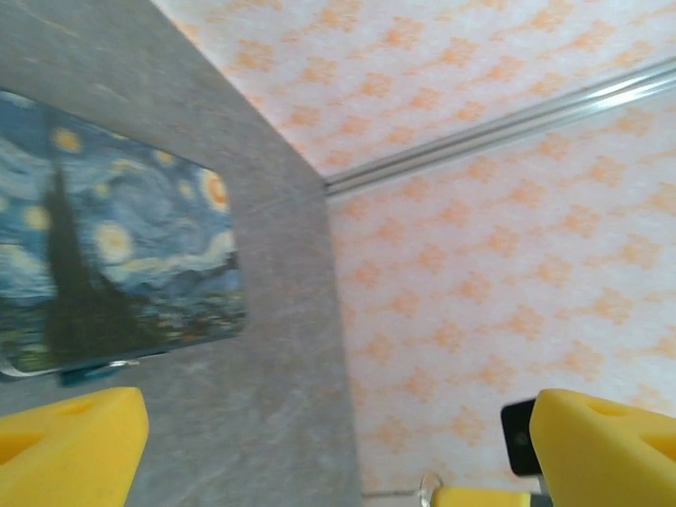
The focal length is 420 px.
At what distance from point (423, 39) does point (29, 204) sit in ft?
1.75

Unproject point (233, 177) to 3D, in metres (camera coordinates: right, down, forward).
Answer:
(-0.117, -0.091, 0.492)

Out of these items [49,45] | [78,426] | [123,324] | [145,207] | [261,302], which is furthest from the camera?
[261,302]

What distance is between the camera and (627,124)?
0.68m

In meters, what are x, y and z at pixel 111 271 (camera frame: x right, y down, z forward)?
(-0.113, 0.009, 0.212)

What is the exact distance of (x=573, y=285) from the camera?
25.50 inches

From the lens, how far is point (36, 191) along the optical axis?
185 mm

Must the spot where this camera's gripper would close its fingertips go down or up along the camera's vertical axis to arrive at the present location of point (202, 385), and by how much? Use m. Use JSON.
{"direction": "down", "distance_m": 0.078}

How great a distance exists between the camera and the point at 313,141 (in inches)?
29.15

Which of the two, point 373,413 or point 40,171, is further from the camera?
point 373,413

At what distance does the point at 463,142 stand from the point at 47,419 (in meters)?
0.78

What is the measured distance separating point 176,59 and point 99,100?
5.63 inches

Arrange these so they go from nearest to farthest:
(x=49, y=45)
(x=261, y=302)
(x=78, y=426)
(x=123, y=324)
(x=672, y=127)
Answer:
1. (x=78, y=426)
2. (x=123, y=324)
3. (x=49, y=45)
4. (x=261, y=302)
5. (x=672, y=127)

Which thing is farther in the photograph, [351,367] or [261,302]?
[351,367]

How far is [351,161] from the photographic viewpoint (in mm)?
812

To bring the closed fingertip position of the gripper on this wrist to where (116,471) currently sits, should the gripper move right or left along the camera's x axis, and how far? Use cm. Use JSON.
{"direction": "left", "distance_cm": 4.5}

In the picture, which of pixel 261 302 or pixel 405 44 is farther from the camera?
pixel 405 44

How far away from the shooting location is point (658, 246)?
0.62 meters

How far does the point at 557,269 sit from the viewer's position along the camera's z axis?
2.176ft

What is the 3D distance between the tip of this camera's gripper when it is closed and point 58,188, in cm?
18.0

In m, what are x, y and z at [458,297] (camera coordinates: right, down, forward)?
(0.217, 0.074, 0.713)

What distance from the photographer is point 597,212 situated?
66.2 centimetres

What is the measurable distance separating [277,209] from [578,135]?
53.1 cm

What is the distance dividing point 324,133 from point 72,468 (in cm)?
70.1

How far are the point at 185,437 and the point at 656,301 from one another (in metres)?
0.65

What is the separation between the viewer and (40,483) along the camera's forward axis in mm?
63

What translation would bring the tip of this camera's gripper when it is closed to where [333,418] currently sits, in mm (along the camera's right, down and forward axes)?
(-1, 194, 483)
